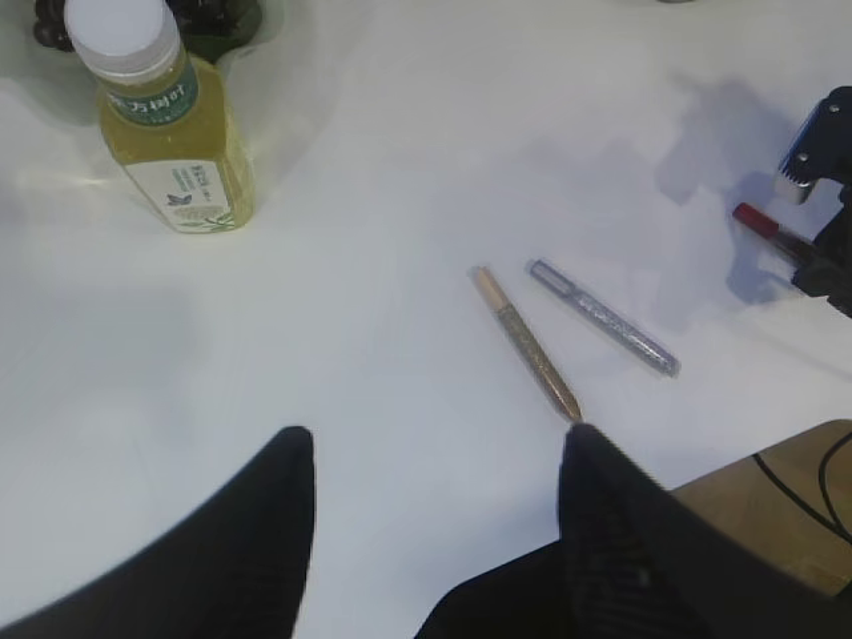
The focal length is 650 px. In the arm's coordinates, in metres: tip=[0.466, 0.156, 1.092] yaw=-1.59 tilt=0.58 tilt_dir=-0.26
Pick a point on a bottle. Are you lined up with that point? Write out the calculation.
Bottle: at (167, 119)
Where the gripper would land: (355, 436)
Error right in the picture ≈ -0.099 m
Error up in the picture ≈ 0.146 m
Picture right, in the arm's axes = (cos(yaw), sin(yaw)) = (cos(-1.59), sin(-1.59)) = (-0.019, -1.000)
Picture up, in the arm's axes = (-sin(yaw), cos(yaw)) = (1.000, -0.019)
Move = error right * picture right + error up * picture up = -0.099 * (-0.019, -1.000) + 0.146 * (1.000, -0.019) = (0.148, 0.096) m
Target = tip + move = (0.466, 0.156) + (0.148, 0.096) = (0.614, 0.252) m
Length of the move = sqrt(0.148^2 + 0.096^2) = 0.176 m
Lined up (within 0.02 m)? 0.176 >= 0.02, so no
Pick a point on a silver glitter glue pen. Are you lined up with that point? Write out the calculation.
Silver glitter glue pen: at (619, 329)
Where the gripper would land: (355, 436)
Error right in the picture ≈ 0.186 m
Error up in the picture ≈ 0.077 m
Picture right, in the arm's axes = (cos(yaw), sin(yaw)) = (cos(-1.59), sin(-1.59)) = (-0.019, -1.000)
Picture up, in the arm's axes = (-sin(yaw), cos(yaw)) = (1.000, -0.019)
Move = error right * picture right + error up * picture up = 0.186 * (-0.019, -1.000) + 0.077 * (1.000, -0.019) = (0.073, -0.187) m
Target = tip + move = (0.466, 0.156) + (0.073, -0.187) = (0.539, -0.031) m
Length of the move = sqrt(0.073^2 + (-0.187)^2) = 0.201 m
Lined up (within 0.02 m)? 0.201 >= 0.02, so no
